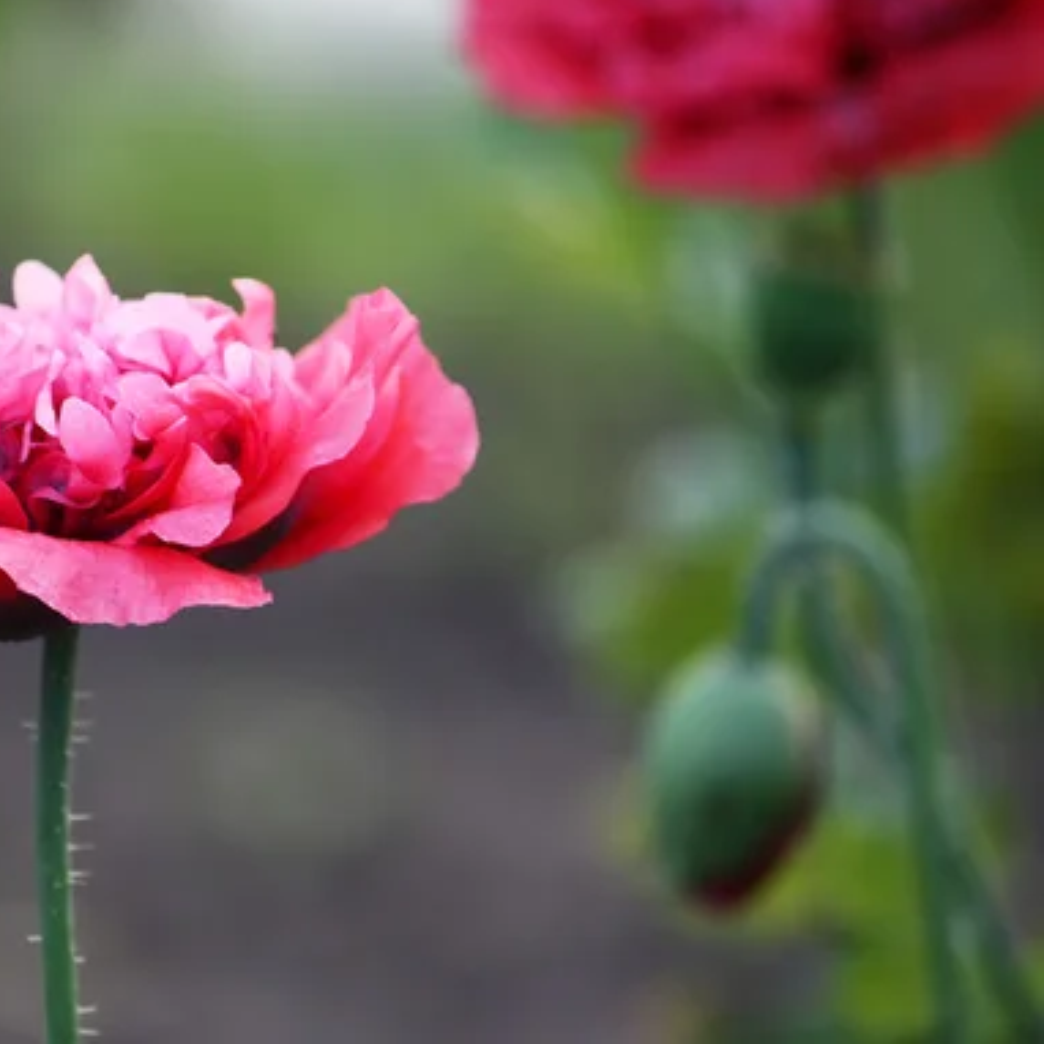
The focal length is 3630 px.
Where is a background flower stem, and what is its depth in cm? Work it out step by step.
Position in the image: (900, 523)
Edge pixels: (851, 203), (1023, 1039)
Size in the image = sqrt((1023 - 851)^2 + (1039 - 203)^2) = 854 px
Real size ≈ 12.0 cm
Distance from the camera = focal length * real size / size in the image = 3630 * 12.0 / 854 = 51.0 cm
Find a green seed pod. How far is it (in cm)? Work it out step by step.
Position in the image: (731, 777)
Edge pixels: (711, 911), (750, 668)
Size in the image = sqrt((750 - 711)^2 + (911 - 668)^2) = 246 px
Real size ≈ 3.3 cm
Distance from the camera = focal length * real size / size in the image = 3630 * 3.3 / 246 = 48.7 cm
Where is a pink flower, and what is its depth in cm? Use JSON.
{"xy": [72, 455], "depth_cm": 34.3}
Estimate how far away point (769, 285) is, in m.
0.518
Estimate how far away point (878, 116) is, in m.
0.501
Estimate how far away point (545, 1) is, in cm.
52.8
